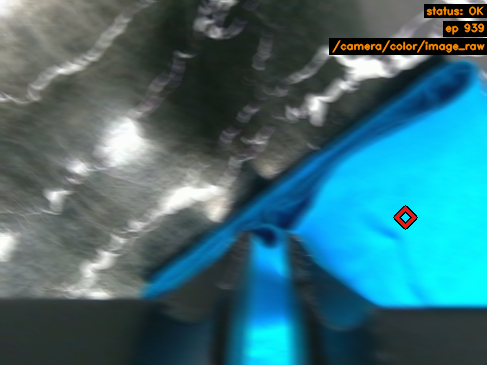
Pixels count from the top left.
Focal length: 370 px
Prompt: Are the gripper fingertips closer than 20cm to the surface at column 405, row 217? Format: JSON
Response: {"estimate": true}

